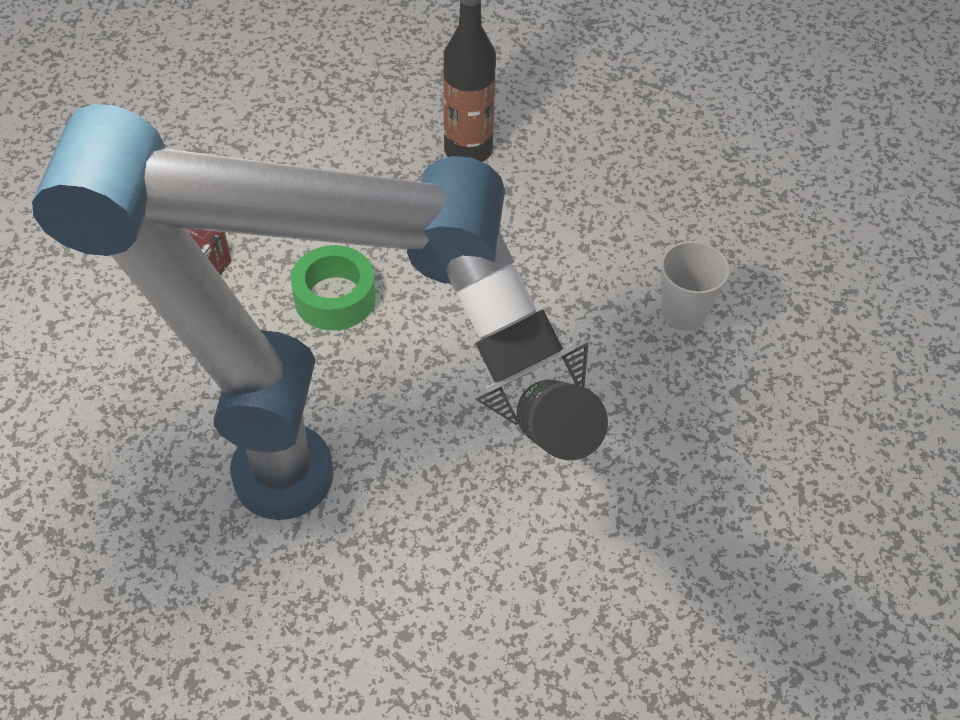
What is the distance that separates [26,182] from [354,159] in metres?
0.494

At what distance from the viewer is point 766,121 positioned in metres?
2.016

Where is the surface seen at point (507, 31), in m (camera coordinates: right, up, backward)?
(0.046, 0.553, -2.132)

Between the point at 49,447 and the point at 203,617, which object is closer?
the point at 203,617

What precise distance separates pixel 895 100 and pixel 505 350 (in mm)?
1002

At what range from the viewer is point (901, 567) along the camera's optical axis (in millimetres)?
1560

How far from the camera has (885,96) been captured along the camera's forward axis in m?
2.055

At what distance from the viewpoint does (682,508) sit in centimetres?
160.3

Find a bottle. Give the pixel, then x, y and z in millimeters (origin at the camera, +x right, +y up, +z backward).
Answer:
(562, 419), at (83, -60, -1268)

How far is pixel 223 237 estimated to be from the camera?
5.822ft

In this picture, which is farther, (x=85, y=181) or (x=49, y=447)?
(x=49, y=447)

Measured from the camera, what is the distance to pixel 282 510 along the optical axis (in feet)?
5.117

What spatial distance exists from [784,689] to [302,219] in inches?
30.28

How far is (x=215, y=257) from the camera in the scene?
177.6 cm

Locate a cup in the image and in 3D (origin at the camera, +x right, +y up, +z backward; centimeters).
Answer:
(691, 275), at (29.6, 11.8, -177.2)

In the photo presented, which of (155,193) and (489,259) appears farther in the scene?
(489,259)

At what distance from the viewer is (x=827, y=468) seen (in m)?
1.641

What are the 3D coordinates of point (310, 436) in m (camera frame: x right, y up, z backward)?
(-0.216, -0.098, -1.614)

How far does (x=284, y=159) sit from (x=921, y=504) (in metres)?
1.049
